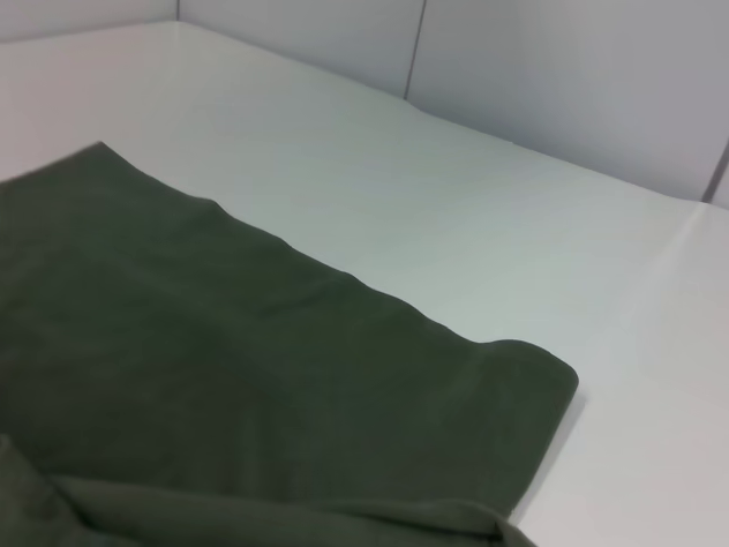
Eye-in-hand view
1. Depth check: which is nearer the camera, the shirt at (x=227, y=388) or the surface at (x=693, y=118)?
The shirt at (x=227, y=388), by the look of it.
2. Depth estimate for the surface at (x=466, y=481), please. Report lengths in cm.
I'd say 36.5 centimetres.
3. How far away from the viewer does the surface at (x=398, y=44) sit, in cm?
85.5 centimetres or so.
